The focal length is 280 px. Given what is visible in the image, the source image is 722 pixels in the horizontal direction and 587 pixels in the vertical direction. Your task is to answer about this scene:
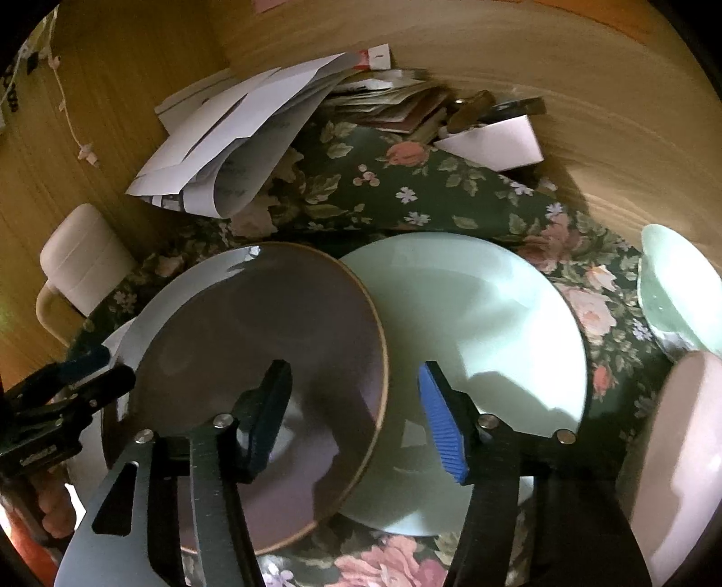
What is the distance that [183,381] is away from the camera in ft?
0.562

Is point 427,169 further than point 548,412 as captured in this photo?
Yes

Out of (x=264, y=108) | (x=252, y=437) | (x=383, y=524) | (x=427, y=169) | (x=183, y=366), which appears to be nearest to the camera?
(x=252, y=437)

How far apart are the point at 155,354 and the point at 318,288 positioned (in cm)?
15.6

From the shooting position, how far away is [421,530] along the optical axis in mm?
91

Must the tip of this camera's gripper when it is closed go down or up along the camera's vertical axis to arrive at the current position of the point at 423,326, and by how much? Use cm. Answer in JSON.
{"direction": "up", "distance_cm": 1.9}

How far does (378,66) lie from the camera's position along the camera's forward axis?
19.0 cm

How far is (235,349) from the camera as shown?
0.569 feet

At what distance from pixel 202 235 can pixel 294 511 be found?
0.843 ft

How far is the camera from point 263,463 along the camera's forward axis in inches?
2.74

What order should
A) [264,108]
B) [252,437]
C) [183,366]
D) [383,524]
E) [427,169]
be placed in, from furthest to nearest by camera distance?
[183,366] → [427,169] → [264,108] → [383,524] → [252,437]

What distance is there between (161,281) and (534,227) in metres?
0.318

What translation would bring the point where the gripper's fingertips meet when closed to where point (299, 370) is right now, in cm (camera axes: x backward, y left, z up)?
(-1.6, 3.0, -0.2)

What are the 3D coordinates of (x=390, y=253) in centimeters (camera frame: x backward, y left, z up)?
(-19.6, -2.6, 3.3)

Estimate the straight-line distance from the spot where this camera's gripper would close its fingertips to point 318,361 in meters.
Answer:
0.023

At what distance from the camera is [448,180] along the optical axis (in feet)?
0.477

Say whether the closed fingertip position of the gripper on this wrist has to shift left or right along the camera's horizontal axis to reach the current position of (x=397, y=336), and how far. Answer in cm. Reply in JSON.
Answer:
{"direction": "right", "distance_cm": 2.6}

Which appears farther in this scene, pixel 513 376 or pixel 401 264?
pixel 401 264

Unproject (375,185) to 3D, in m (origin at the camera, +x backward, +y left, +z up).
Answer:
(-0.158, -0.013, 0.068)

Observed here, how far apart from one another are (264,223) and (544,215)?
20.5 centimetres

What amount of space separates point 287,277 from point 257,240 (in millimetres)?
70

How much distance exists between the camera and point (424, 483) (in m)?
0.112

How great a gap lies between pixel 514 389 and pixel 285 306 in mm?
145

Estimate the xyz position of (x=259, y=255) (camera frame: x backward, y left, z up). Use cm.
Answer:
(-19.2, 6.8, 3.1)

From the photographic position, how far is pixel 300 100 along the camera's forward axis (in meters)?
0.128

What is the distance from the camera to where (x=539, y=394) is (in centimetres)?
12.1

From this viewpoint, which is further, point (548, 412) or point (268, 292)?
point (268, 292)
